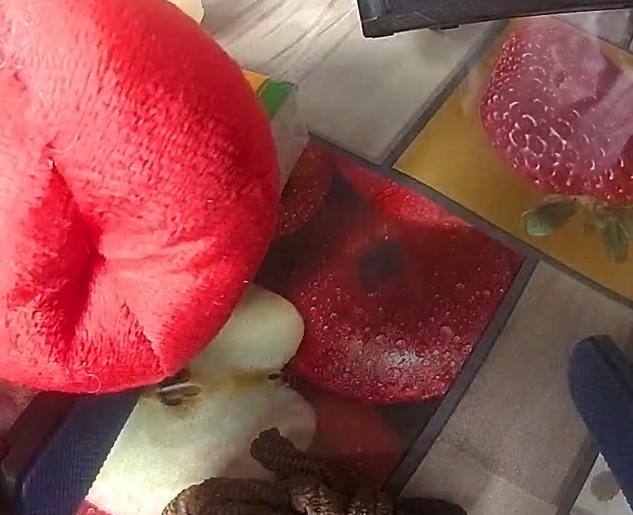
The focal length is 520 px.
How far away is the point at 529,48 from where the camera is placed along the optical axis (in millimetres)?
160

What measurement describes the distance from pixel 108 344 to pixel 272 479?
0.159 ft

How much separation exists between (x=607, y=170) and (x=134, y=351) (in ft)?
0.44

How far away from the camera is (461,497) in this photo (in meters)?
0.10

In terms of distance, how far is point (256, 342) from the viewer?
118mm

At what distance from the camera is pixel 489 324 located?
0.380ft

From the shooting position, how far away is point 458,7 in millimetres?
93

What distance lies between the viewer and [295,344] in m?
0.12

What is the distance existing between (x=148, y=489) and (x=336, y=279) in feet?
0.22

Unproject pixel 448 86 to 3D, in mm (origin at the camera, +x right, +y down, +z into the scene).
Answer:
(42, -54, 153)

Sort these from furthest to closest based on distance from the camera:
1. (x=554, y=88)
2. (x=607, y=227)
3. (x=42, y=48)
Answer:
1. (x=554, y=88)
2. (x=607, y=227)
3. (x=42, y=48)

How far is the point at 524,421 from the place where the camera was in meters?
0.10

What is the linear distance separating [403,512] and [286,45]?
0.15 m

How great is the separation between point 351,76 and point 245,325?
0.09m

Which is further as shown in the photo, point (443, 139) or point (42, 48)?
point (443, 139)

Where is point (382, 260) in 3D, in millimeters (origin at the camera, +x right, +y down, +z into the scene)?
(16, 1, 126)

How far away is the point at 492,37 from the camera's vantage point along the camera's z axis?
163 mm

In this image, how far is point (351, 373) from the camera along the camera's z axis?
0.373 ft

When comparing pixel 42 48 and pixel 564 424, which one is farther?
pixel 564 424

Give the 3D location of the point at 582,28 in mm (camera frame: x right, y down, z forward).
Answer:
(102, -86, 164)

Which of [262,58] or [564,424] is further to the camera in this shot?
[262,58]

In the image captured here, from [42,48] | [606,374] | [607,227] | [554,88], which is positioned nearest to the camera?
[42,48]

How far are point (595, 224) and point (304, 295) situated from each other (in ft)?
0.27
